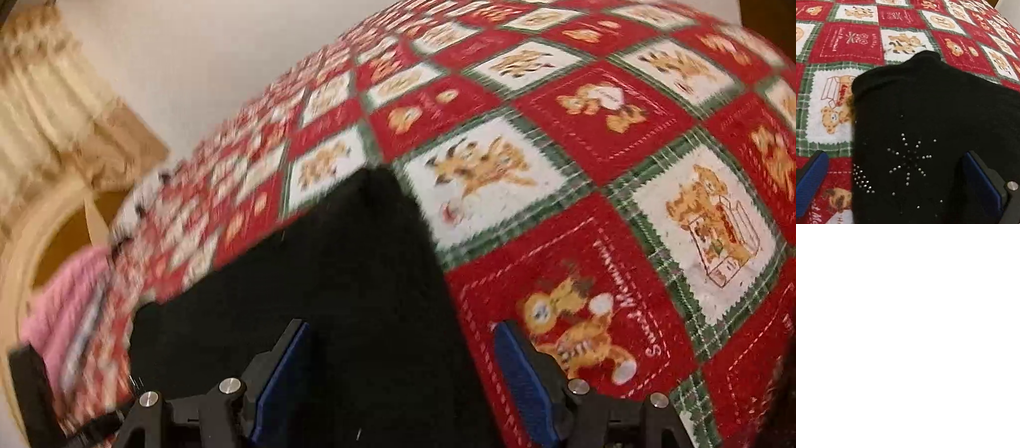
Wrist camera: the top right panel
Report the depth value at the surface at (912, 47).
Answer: Around 20.4 cm.
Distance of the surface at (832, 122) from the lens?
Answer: 11.7 cm from the camera.
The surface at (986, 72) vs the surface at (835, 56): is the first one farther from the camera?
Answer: yep
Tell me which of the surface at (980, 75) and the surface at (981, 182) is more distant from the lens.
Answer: The surface at (980, 75) is more distant.
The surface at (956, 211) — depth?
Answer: It's about 9.5 cm away.
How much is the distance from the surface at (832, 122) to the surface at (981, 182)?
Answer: Around 11.5 cm, point to point.
